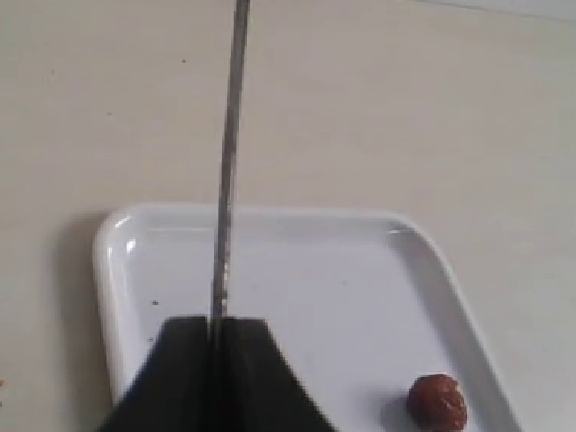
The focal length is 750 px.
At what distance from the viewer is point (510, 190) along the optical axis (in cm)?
49.0

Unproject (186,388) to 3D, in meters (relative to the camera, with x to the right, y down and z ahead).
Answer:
(-0.012, 0.021, 0.092)

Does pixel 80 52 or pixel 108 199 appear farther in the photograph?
pixel 80 52

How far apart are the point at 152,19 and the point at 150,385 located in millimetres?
377

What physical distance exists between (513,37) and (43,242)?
44.2 cm

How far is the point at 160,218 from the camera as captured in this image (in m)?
0.342

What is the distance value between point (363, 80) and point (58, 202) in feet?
0.776

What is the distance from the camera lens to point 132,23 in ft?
1.397

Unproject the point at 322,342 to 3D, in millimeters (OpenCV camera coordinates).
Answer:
(15, 57, 350)

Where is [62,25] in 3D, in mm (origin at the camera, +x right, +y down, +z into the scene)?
(-123, -104, 399)

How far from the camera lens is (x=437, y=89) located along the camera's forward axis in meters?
0.524

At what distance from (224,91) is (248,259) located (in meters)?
0.115

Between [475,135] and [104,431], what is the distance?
1.504 feet

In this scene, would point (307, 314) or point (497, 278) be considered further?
point (497, 278)

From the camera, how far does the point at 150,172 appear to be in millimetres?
365

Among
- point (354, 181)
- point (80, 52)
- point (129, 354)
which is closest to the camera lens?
point (129, 354)

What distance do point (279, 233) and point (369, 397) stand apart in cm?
8.7

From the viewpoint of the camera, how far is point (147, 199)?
0.355 metres

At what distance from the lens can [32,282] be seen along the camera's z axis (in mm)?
302

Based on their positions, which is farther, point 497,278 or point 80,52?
point 497,278

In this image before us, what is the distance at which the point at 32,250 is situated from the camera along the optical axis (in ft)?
1.021

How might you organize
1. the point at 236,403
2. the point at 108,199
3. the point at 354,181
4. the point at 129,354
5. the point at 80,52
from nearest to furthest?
the point at 236,403 → the point at 129,354 → the point at 108,199 → the point at 80,52 → the point at 354,181

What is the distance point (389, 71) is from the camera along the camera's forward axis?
0.513 m
